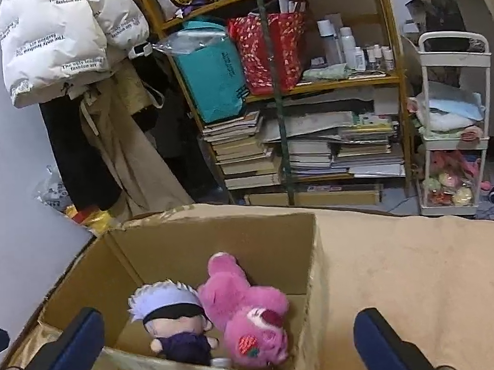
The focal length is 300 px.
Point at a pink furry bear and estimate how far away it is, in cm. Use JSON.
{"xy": [248, 313], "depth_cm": 24.0}
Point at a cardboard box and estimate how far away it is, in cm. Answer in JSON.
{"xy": [278, 249], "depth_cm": 27.5}
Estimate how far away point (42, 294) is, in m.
1.081
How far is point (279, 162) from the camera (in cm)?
102.8
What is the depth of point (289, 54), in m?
0.758
